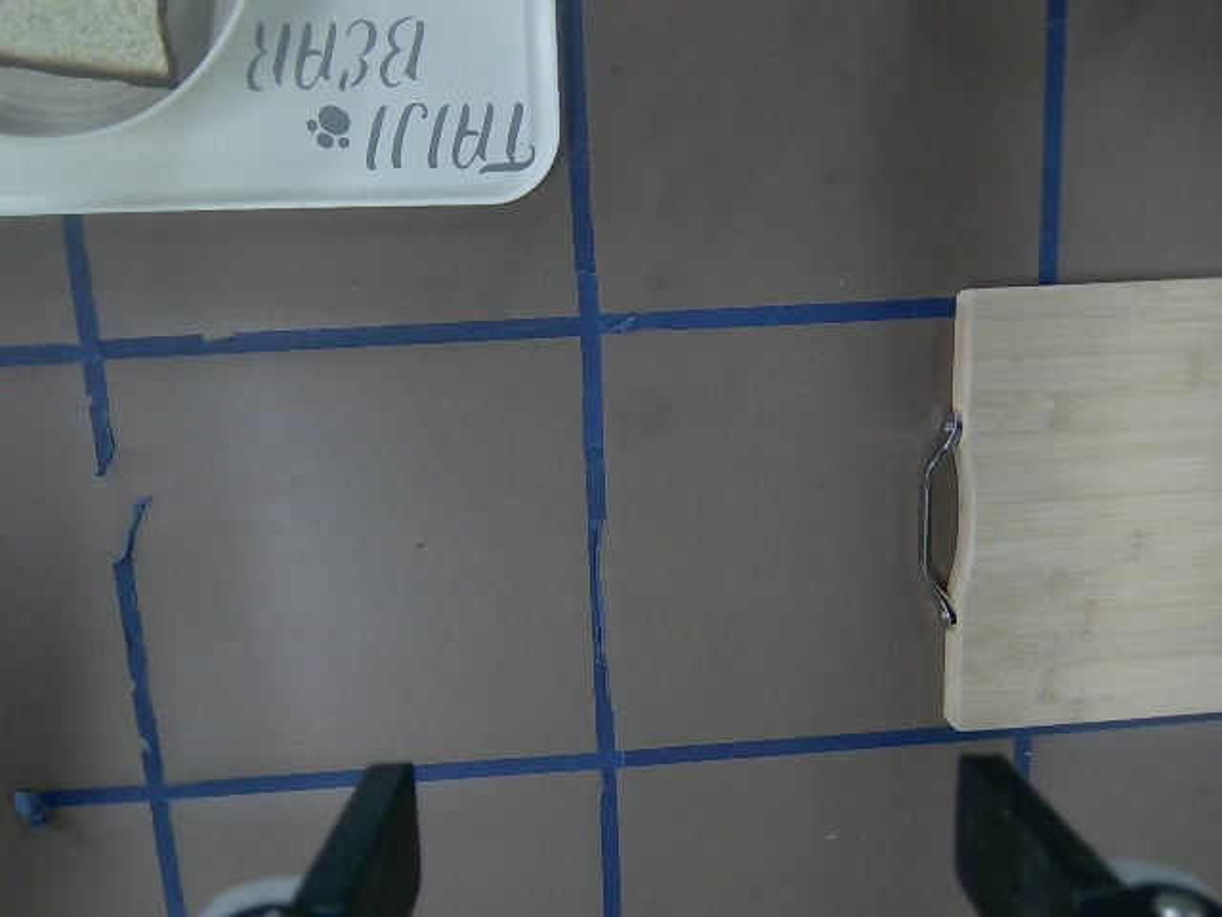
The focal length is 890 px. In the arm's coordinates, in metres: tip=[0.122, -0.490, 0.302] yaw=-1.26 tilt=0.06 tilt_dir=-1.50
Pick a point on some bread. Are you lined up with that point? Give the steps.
Bread: at (104, 39)
Where the gripper would land: (603, 496)
Offset right in the image ≈ -0.203 m
Offset up in the image ≈ 0.207 m
Image right, in the arm's axes = (cos(yaw), sin(yaw)) = (cos(-1.26), sin(-1.26)) = (0.306, -0.952)
Image up, in the arm's axes = (-sin(yaw), cos(yaw)) = (0.952, 0.306)
Move = offset right * image right + offset up * image up = -0.203 * (0.306, -0.952) + 0.207 * (0.952, 0.306) = (0.135, 0.257) m
New position = tip + move = (0.122, -0.490) + (0.135, 0.257) = (0.257, -0.233) m
Length of the move = sqrt(0.135^2 + 0.257^2) = 0.290 m
Lined up (within 0.02 m)? 0.290 >= 0.02, so no
